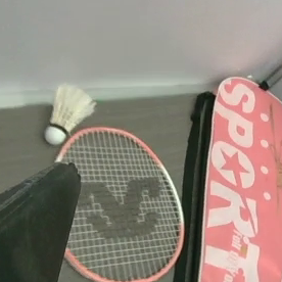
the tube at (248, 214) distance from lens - 67.3 centimeters
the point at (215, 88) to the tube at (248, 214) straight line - 29.5 centimeters
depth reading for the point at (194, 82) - 82.3 centimeters
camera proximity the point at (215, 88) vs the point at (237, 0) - the point at (237, 0)
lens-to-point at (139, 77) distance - 72.3 centimeters
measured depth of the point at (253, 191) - 70.8 centimeters
